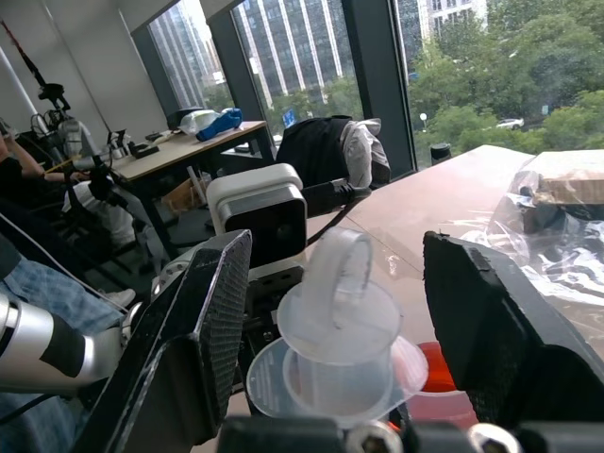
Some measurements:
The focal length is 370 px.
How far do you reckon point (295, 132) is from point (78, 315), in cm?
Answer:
84.3 centimetres
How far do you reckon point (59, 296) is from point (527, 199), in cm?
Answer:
90.7 centimetres
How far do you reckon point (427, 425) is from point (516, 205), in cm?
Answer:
47.5 centimetres
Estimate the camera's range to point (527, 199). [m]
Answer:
0.448 metres
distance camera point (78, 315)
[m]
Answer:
0.837 metres
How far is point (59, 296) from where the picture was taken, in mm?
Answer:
828 millimetres
